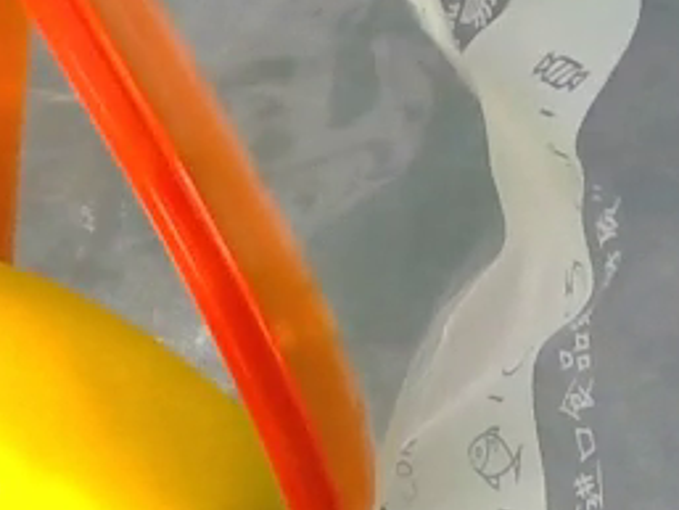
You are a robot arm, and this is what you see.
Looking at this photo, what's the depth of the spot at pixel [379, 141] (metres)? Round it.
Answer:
0.35 metres
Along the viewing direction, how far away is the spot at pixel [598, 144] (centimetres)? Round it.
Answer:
33 centimetres
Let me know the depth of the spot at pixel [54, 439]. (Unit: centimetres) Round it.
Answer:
13 centimetres
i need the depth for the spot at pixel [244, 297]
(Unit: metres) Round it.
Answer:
0.10 metres
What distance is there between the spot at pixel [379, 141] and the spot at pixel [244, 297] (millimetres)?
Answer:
256 millimetres
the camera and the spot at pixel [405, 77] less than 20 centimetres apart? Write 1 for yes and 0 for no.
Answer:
0
